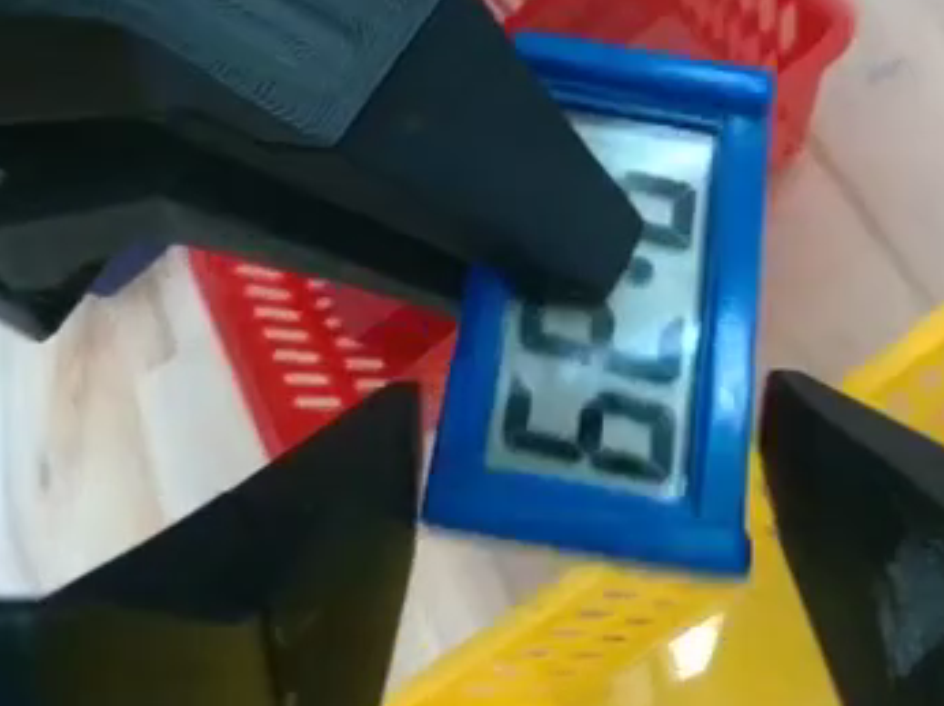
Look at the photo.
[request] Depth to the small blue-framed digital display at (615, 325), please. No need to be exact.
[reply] approximately 4 inches
